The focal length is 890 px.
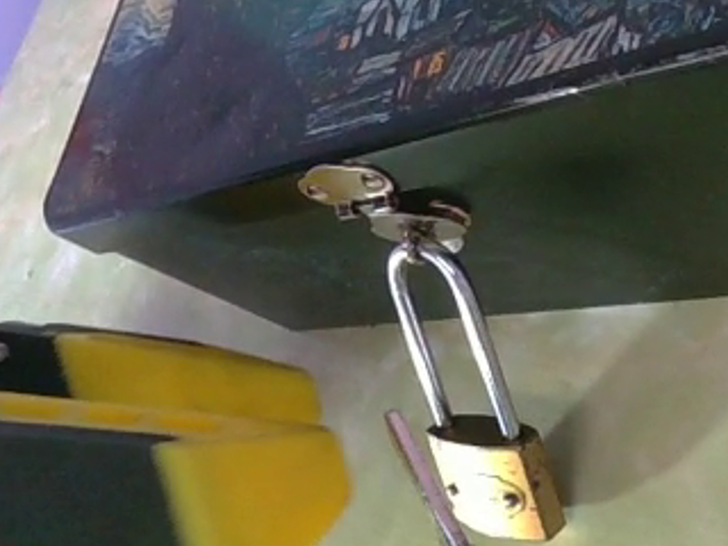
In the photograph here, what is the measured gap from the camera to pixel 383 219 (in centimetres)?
18.6

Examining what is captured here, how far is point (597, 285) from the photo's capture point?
0.667 ft

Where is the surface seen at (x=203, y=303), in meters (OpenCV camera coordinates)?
(-0.061, 0.012, 0.354)

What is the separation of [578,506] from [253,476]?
0.090 meters

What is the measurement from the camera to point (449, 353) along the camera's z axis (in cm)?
24.9

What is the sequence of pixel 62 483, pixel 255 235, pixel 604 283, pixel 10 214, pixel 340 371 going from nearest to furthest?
pixel 62 483, pixel 604 283, pixel 255 235, pixel 340 371, pixel 10 214

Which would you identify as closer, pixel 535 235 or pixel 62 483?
pixel 62 483

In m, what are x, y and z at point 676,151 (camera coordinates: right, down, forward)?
(0.050, -0.020, 0.138)

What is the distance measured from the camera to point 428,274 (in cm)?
22.4

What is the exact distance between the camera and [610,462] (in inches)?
7.78

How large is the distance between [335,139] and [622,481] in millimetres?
99

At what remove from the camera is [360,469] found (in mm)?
256

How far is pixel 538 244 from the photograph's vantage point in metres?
0.187

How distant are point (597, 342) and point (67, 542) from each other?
13.1 cm

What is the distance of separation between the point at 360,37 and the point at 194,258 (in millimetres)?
92

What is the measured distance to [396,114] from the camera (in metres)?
0.161

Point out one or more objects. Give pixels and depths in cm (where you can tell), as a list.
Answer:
- padlock (499, 474): 19.3 cm
- key (442, 501)

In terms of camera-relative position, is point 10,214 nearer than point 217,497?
No
